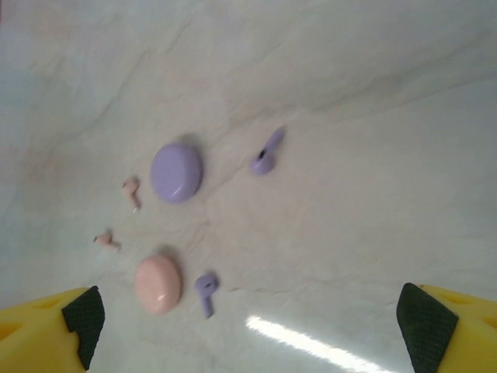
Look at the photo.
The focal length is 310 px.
To get to the spot where the purple earbud near (262,163) is, the pale pink earbud near (104,240) should go, by the camera's axes, 16.1 cm to the right, 7.2 cm up and 12.3 cm back.
Best lateral move for the gripper to line up with the round purple case near (176,165): left.
Considering only the image's vertical axis, the way the round purple case near (176,165) lies from the pale pink earbud near (104,240) is up.
